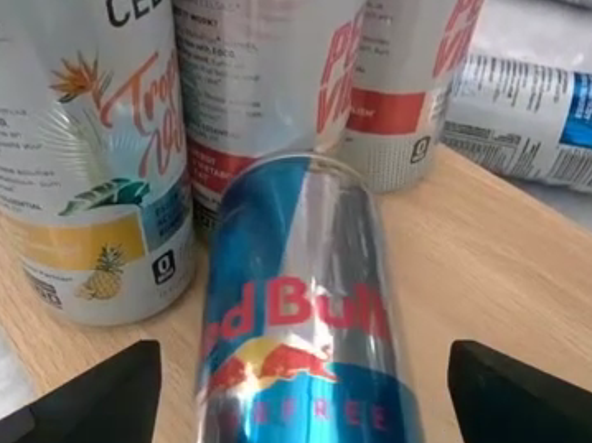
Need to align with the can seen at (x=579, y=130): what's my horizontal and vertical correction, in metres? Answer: right by 0.143 metres, then up by 0.031 metres
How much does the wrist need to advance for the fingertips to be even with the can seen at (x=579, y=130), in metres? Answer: about 0.160 metres
